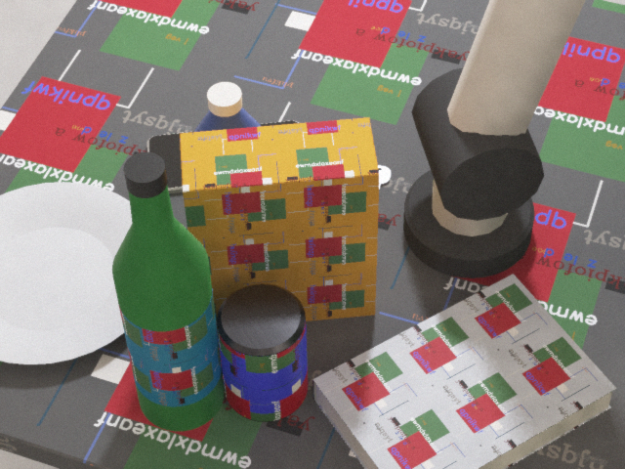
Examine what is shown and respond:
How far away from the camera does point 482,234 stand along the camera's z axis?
1304 mm

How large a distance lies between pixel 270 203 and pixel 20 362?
0.279 metres

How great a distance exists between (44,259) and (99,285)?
0.064 meters

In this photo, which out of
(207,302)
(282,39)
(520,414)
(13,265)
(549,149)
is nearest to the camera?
(207,302)

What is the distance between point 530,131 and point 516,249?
18.3 cm

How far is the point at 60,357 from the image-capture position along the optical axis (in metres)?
1.246

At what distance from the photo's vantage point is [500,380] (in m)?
1.205

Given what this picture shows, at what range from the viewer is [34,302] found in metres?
1.302

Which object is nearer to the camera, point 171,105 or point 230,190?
point 230,190

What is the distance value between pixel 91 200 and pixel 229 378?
0.280 metres

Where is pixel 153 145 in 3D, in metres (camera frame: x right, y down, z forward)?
(-0.162, -0.091, 1.421)

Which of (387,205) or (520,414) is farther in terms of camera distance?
(387,205)

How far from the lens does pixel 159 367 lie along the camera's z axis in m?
1.140

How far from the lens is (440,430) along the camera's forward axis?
1.175 m

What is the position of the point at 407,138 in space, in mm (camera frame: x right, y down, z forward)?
(98, -99, 1432)

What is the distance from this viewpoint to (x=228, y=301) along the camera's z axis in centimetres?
116.7

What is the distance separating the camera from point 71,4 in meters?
2.765
